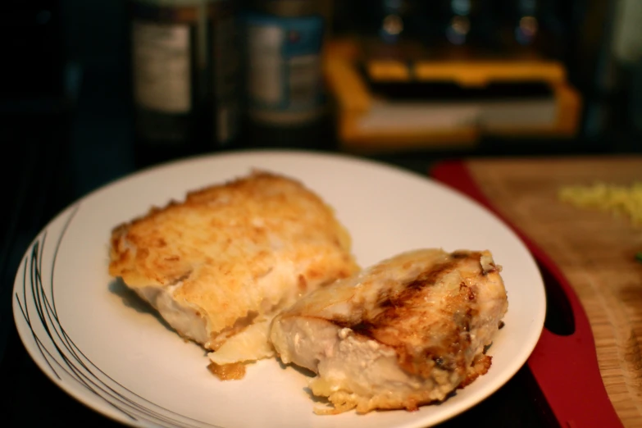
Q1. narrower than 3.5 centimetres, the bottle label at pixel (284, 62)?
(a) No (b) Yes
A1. (a) No

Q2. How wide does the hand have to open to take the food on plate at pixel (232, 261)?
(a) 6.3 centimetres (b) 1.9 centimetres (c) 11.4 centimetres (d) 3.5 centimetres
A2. (c) 11.4 centimetres

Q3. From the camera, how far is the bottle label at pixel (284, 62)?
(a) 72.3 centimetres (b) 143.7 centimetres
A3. (a) 72.3 centimetres

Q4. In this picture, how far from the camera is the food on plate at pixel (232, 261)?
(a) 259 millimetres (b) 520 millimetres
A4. (b) 520 millimetres

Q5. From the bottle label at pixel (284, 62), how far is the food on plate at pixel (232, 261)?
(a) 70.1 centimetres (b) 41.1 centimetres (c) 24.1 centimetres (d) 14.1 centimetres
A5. (c) 24.1 centimetres

